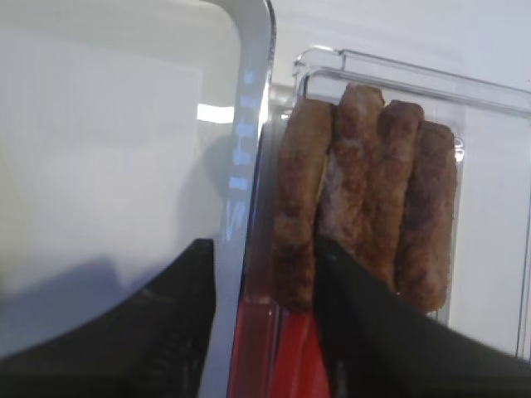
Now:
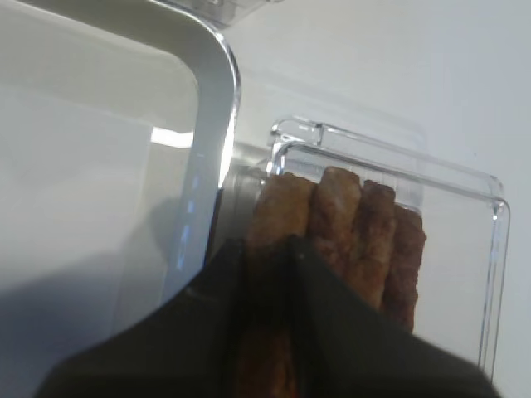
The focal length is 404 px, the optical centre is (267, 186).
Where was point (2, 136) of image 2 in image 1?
[76, 86]
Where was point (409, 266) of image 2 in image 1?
[432, 167]
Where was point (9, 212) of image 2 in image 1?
[88, 148]
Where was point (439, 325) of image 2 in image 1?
[487, 249]
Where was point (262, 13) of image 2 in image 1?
out of view
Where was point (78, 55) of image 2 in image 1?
[130, 12]
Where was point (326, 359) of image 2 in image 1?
on the gripper
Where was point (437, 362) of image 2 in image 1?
on the gripper
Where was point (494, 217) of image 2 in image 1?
out of view
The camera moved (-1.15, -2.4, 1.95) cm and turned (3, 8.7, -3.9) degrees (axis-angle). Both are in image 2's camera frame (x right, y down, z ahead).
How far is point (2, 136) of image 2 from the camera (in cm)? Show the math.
Match in image 1: (76, 86)
Lens distortion: small
Without the rotation = (76, 86) rotated by (-3, -8.7, 3.9) degrees = (5, 85)
Shift in y = 85 − 136 = -51 px
Pixels from centre = 85 − 186 = -101 px
Depth = (focal length × move down − pixels from centre × move ahead) ÷ shift = (404 × (-2.4) − (-101) × 1.95) ÷ (-51) = (-969.6 − (-196.95)) ÷ (-51) = -772.65 ÷ (-51) = 15.2 cm
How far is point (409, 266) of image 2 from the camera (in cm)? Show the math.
Match in image 1: (432, 167)
Lens distortion: small
Without the rotation = (432, 167) rotated by (-3, -8.7, 3.9) degrees = (364, 197)
Shift in y = 197 − 266 = -69 px
Pixels from centre = 197 − 186 = 11 px
Depth = (focal length × move down − pixels from centre × move ahead) ÷ shift = (404 × (-2.4) − 11 × 1.95) ÷ (-69) = (-969.6 − 21.45) ÷ (-69) = -991.05 ÷ (-69) = 14.4 cm
